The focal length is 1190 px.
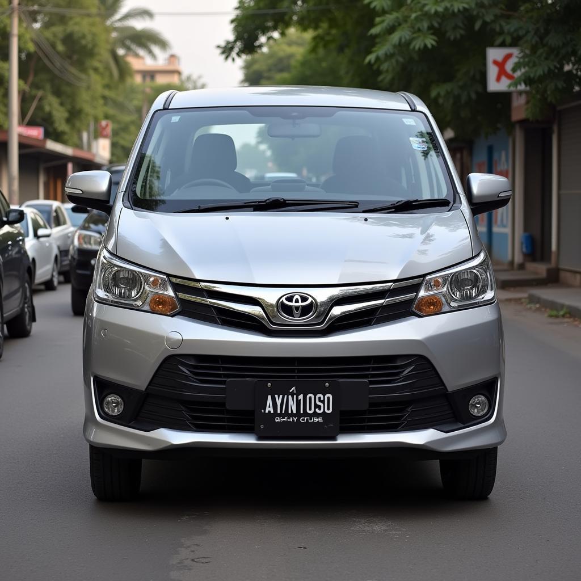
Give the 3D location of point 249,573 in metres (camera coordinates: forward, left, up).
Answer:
(4.31, 0.15, -1.02)

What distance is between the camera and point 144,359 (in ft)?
15.9

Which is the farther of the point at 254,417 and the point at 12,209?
the point at 12,209

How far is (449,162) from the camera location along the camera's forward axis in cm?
594

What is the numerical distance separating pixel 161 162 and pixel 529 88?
11.9m

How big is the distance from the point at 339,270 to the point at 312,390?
1.64 feet

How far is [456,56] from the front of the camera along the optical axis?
63.0 ft

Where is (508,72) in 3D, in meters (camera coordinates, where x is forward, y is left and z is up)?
(17.14, -3.13, 3.13)

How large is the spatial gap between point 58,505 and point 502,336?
211cm

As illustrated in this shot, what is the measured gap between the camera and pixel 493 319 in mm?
5055

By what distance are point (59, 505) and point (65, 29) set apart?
4849 cm

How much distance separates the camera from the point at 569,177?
19516mm

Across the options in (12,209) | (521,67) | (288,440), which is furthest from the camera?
(521,67)

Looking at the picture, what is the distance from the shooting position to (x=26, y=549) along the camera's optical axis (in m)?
4.66

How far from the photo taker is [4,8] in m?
45.0

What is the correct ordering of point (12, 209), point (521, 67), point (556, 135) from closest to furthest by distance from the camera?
point (12, 209) < point (521, 67) < point (556, 135)

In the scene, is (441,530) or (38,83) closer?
(441,530)

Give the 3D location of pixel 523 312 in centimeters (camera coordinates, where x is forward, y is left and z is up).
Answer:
(1550, -304, -29)

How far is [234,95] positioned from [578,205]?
44.0 feet

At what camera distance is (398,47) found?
1812 cm

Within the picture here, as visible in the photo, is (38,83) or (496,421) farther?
(38,83)

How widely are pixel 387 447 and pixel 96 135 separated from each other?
76258mm

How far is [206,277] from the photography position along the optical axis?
191 inches
